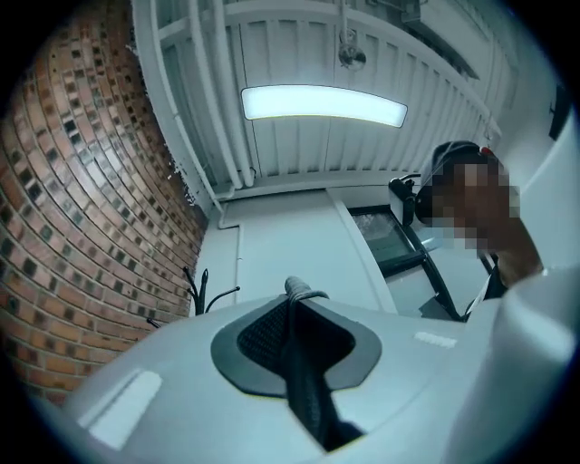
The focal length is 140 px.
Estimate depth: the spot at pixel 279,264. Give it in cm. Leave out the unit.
98.6
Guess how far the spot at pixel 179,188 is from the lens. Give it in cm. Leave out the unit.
82.2
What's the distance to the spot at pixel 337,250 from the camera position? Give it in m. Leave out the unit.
1.046
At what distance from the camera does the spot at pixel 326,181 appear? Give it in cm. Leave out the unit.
141.4
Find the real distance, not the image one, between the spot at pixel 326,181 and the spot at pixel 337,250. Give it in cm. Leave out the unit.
78.9
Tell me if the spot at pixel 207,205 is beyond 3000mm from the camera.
no
